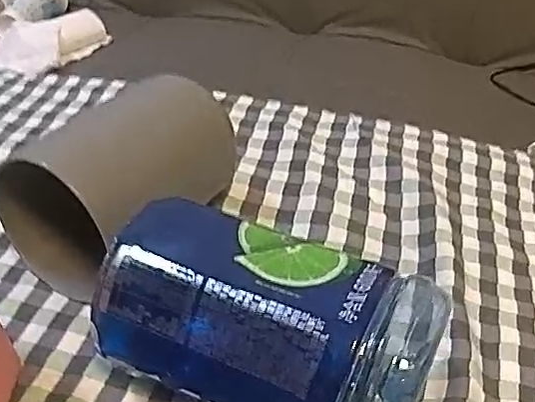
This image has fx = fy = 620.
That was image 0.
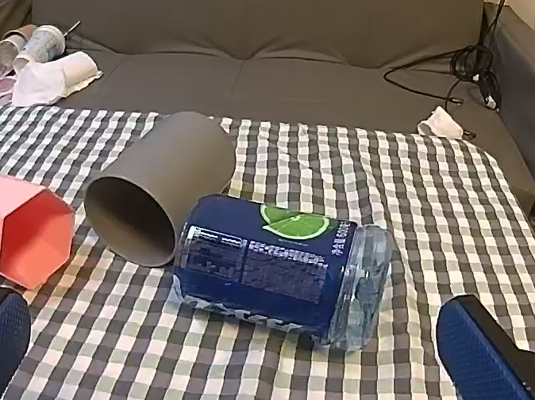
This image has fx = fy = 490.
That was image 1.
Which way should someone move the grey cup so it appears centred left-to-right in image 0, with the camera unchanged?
right

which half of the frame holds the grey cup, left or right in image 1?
left

